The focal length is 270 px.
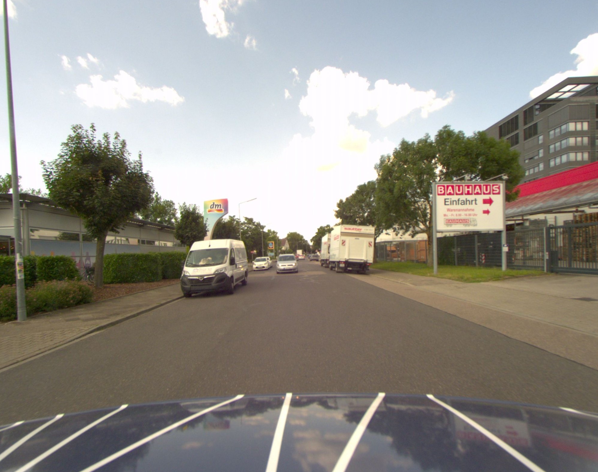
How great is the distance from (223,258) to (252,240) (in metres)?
48.9

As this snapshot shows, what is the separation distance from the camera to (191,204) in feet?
82.3

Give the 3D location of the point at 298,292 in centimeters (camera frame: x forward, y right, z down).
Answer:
(1162, -8, 247)

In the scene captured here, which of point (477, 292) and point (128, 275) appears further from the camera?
point (128, 275)

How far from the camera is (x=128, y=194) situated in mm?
12236

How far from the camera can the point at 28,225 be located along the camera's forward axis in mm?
14812

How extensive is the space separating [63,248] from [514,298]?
2369cm

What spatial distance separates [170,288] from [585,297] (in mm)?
17118

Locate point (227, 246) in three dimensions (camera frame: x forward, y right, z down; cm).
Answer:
(1213, -321, 48)

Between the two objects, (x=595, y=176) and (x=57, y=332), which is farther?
(x=595, y=176)

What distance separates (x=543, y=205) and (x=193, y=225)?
108 ft

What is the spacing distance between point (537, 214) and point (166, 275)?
3238 cm

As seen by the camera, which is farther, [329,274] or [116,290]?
[329,274]

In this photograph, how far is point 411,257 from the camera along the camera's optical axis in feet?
108

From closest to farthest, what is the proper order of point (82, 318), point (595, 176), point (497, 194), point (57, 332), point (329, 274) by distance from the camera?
point (57, 332)
point (82, 318)
point (497, 194)
point (329, 274)
point (595, 176)

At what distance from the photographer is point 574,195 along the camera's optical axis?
25.6 metres

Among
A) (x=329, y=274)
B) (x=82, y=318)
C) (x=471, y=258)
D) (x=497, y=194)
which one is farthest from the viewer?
(x=471, y=258)

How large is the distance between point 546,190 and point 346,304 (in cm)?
3448

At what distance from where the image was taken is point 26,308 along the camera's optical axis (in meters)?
7.06

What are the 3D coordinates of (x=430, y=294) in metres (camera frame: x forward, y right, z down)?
(11.53, 5.45, 2.47)

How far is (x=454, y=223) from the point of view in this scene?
16680 mm

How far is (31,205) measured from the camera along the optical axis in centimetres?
1476

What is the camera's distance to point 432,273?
1823 cm
